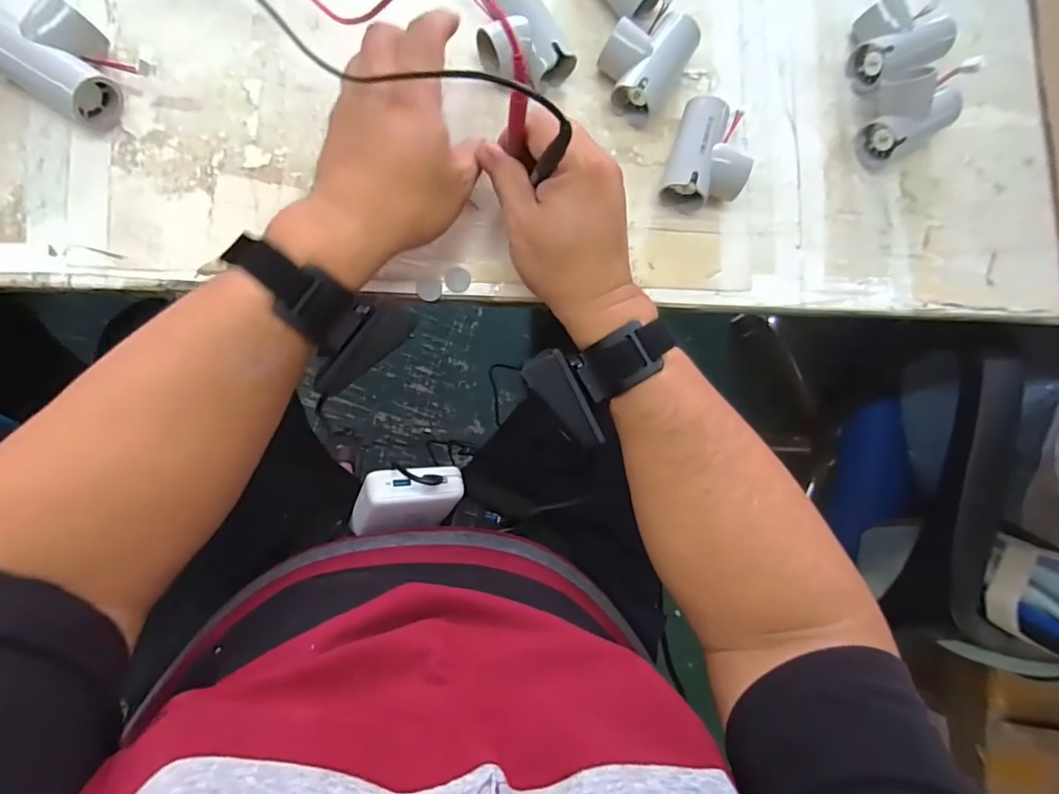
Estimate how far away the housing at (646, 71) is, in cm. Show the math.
Endpoints: (598, 60), (689, 59)
Physical size ≈ 6.7 cm
Size in pixels = √((689 - 598)² + (60 - 59)²) = 91 px
Focal length ≈ 520 px
Depth = focal length · physical size / size in pixels = 520 · 6.7 / 91 = 38.3 cm
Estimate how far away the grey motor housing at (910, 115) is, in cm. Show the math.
Endpoints: (863, 157), (959, 91)
Physical size ≈ 9.1 cm
Size in pixels = √((959 - 863)² + (157 - 91)²) = 116 px
Depth = focal length · physical size / size in pixels = 520 · 9.1 / 116 = 40.8 cm
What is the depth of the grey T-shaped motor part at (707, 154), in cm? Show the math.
Endpoints: (705, 95), (705, 199)
Physical size ≈ 7.7 cm
Size in pixels = 199 - 95 = 104 px
Depth = focal length · physical size / size in pixels = 520 · 7.7 / 104 = 38.5 cm
